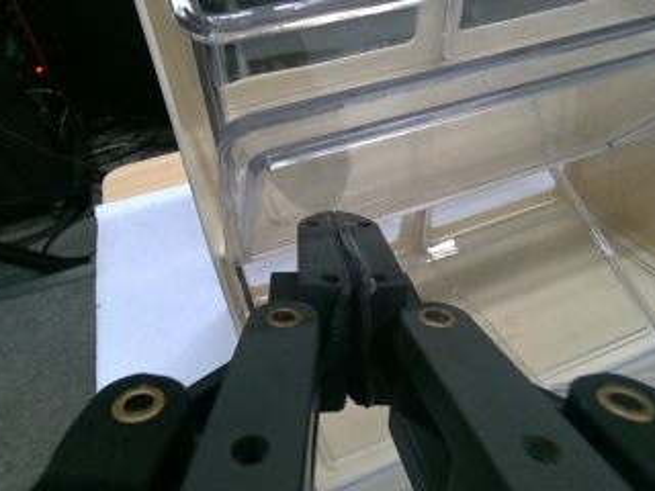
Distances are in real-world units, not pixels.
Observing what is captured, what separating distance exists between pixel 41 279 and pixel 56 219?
0.741 ft

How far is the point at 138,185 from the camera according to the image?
1.332 ft

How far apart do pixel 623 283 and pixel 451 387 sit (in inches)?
10.45

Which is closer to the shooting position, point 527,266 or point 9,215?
point 527,266

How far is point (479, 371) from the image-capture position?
0.065 meters

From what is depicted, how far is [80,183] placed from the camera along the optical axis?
1.238m

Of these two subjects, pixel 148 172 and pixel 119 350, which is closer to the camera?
pixel 119 350

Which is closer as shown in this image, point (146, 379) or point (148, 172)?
point (146, 379)

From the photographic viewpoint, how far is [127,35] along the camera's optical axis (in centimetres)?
137.1

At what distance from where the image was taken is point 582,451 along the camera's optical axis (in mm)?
53

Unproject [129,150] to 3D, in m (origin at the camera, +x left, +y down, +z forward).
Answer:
(0.682, -0.329, 1.494)

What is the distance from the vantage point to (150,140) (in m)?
1.542

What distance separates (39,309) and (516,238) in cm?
111.9

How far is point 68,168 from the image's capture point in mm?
1200

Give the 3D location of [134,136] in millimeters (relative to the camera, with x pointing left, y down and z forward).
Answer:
(699, -395, 1563)

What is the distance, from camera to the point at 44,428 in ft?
2.716

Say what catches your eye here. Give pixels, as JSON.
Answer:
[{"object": "clear plastic drawer", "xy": [522, 254]}]

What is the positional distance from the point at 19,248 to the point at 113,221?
3.119 ft
